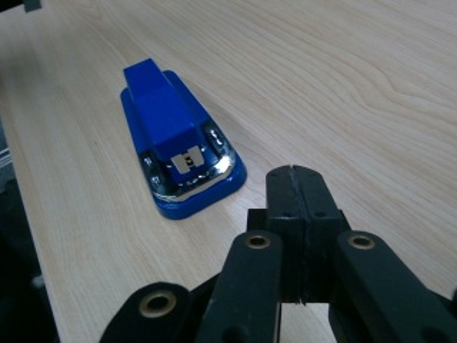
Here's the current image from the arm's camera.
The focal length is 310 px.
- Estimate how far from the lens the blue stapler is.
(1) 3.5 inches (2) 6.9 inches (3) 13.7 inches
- 2
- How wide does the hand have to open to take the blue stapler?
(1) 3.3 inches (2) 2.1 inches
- 2
